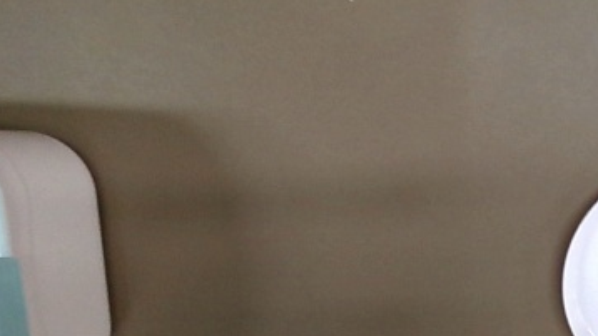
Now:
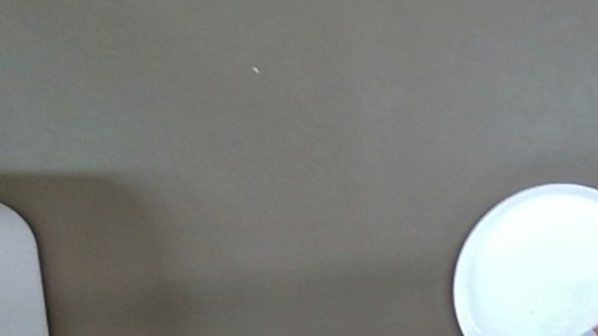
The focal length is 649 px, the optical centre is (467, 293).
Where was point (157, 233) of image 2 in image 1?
[228, 182]
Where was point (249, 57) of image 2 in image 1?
out of view
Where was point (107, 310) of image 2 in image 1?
[170, 264]
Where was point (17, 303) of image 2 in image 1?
[74, 255]
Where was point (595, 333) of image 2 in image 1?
out of view
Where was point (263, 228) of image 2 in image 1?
[347, 184]
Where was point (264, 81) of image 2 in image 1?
[359, 10]
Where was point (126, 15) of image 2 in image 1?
out of view
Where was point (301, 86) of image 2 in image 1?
[402, 18]
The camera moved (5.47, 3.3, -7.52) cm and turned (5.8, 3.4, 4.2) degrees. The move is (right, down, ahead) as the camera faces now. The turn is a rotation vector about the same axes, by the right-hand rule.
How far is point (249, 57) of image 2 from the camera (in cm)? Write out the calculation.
In image 1: out of view, so can't triangulate
Estimated depth ≈ 54.7 cm
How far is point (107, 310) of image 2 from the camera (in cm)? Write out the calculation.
In image 1: (170, 264)
Lens distortion: small
With the camera's turn undone = (170, 264) rotated by (-5.8, -3.4, -4.2) degrees = (122, 354)
Parallax in y = 354 - 310 = 44 px
Pixels from centre = 354 - 293 = 61 px
Depth = (focal length × move down - pixels from centre × move ahead) / parallax = (649 × 3.3 - 61 × (-7.52)) / 44 = (2141.7 - (-458.72)) / 44 = 2600.42 / 44 = 59.1 cm
